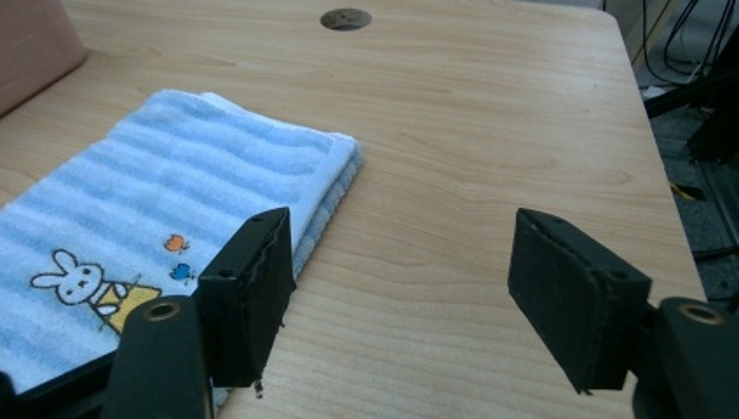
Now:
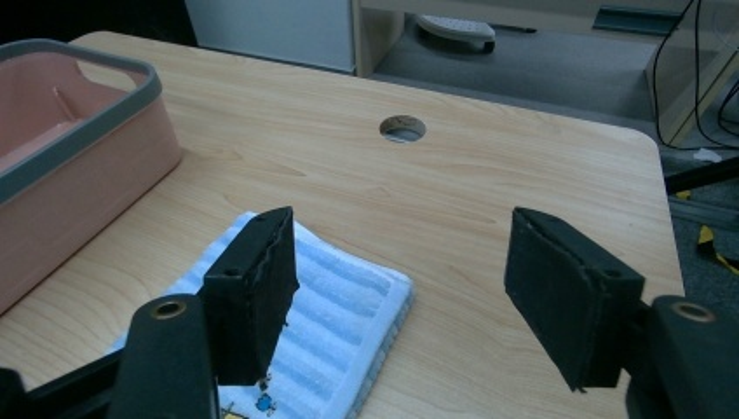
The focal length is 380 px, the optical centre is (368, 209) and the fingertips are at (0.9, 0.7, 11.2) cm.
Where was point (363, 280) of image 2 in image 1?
[300, 141]
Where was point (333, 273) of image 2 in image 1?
[264, 141]
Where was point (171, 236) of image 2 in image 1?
[72, 130]
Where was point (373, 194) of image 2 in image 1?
[315, 76]
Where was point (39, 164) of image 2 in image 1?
out of view
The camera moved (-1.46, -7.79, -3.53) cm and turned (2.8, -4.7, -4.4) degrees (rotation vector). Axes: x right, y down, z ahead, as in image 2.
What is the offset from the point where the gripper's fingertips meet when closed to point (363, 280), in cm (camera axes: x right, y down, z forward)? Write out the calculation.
In image 1: (300, 141)
Lens distortion: small
Corrected for the turn = (300, 141) rotated by (-2.8, 4.7, 4.4) degrees = (337, 157)
Shift in y = 157 − 280 = -123 px
Pixels from centre = 157 − 209 = -52 px
Depth = (focal length × move down − pixels from centre × move ahead) ÷ shift = (380 × (-7.79) − (-52) × (-3.53)) ÷ (-123) = (-2960.2 − 183.56) ÷ (-123) = -3143.76 ÷ (-123) = 25.6 cm
Right of the camera = (x − centre x) × depth ÷ focal length = (363 − 368) × 25.6 ÷ 380 = -0.3 cm
Down from the camera = (y − centre y) × depth ÷ focal length = (280 − 209) × 25.6 ÷ 380 = 4.8 cm
From the fingertips = (right, down, depth) − fingertips = (-0.3, 4.8, 25.6) − (0.9, 0.7, 11.2) = (-1.2, 4.1, 14.4) cm
Between the fingers? no
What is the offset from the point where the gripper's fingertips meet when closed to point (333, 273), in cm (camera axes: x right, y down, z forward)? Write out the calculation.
In image 1: (264, 141)
Lens distortion: small
Corrected for the turn = (264, 141) rotated by (-2.8, 4.7, 4.4) degrees = (302, 155)
Shift in y = 155 − 273 = -118 px
Pixels from centre = 155 − 209 = -54 px
Depth = (focal length × move down − pixels from centre × move ahead) ÷ shift = (380 × (-7.79) − (-54) × (-3.53)) ÷ (-118) = (-2960.2 − 190.62) ÷ (-118) = -3150.82 ÷ (-118) = 26.7 cm
Right of the camera = (x − centre x) × depth ÷ focal length = (333 − 368) × 26.7 ÷ 380 = -2.5 cm
Down from the camera = (y − centre y) × depth ÷ focal length = (273 − 209) × 26.7 ÷ 380 = 4.5 cm
From the fingertips = (right, down, depth) − fingertips = (-2.5, 4.5, 26.7) − (0.9, 0.7, 11.2) = (-3.4, 3.8, 15.5) cm
Between the fingers? no
